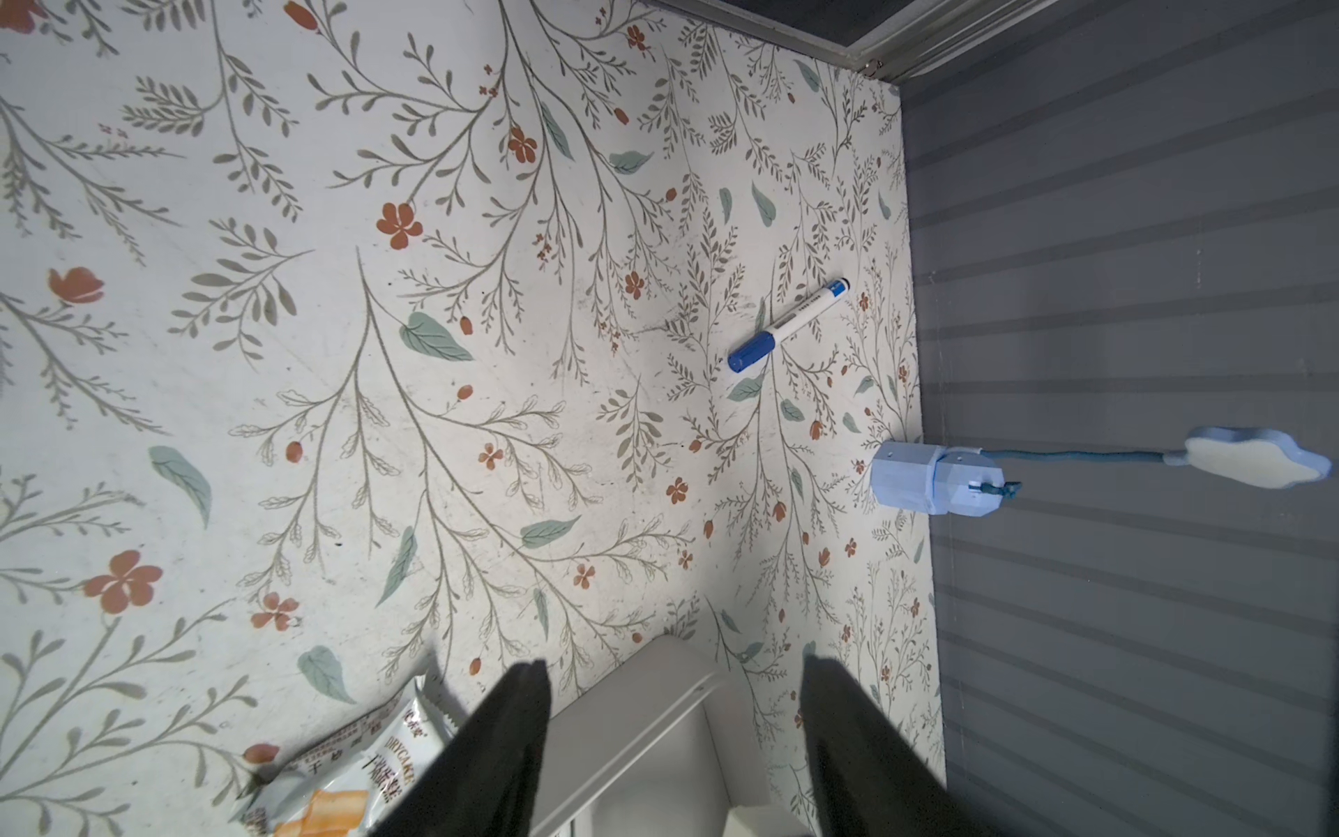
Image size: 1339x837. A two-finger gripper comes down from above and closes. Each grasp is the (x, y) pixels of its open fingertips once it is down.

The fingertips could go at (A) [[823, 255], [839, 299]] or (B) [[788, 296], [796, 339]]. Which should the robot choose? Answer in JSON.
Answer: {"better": "B", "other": "off_balance"}

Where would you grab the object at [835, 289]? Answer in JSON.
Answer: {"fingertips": [[780, 298], [794, 343]]}

